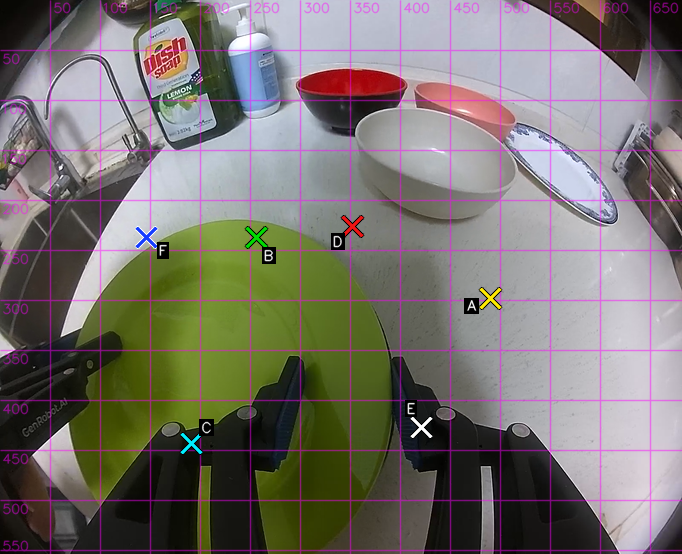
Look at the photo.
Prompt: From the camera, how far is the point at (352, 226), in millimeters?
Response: about 186 mm

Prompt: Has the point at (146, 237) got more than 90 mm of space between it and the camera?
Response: yes

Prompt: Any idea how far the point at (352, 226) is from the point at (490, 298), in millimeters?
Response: about 109 mm

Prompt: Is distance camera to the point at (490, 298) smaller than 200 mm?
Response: yes

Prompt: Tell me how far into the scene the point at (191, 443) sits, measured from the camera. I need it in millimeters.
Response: about 64 mm

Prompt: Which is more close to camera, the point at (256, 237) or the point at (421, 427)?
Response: the point at (421, 427)

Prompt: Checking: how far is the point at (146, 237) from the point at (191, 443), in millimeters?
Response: about 214 mm

